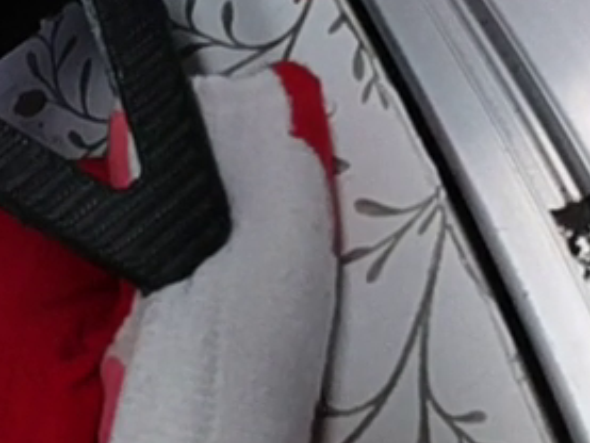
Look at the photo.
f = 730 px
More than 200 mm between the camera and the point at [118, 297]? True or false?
False.

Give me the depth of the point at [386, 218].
About 11.6 cm from the camera.

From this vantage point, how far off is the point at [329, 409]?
Approximately 11.1 cm.

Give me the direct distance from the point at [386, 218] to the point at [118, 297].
Estimated: 4.8 cm.

